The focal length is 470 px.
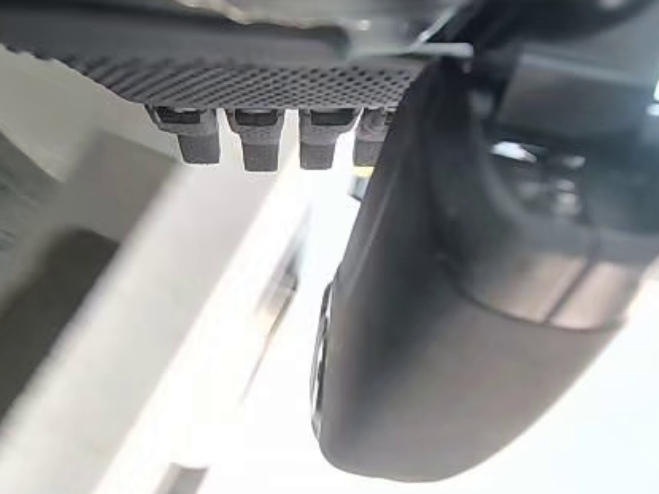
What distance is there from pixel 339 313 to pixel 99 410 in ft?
0.73

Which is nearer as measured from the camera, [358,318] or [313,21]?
[313,21]

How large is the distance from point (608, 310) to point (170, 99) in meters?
0.08

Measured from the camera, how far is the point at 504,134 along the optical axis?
0.168ft

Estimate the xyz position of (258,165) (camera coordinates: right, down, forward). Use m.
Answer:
(-0.025, -0.028, 0.161)

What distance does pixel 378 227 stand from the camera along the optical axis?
0.06m

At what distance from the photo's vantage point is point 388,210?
2.39 inches

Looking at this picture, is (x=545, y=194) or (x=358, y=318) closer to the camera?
(x=545, y=194)

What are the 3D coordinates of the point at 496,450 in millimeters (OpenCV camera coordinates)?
(27, 32, 81)

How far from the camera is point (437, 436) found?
0.258 ft

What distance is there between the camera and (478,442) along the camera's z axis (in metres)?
0.08

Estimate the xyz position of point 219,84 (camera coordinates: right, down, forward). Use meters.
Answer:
(-0.019, -0.028, 0.079)

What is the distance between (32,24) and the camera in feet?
0.16

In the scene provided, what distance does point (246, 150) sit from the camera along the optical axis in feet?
0.48

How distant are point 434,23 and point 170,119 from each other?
0.288 feet

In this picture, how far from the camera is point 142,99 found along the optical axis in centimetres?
8.9

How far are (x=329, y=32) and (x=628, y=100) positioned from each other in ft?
0.10

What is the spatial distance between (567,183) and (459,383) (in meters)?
0.03

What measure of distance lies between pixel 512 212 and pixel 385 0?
2.4cm

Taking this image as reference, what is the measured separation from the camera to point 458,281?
0.05m
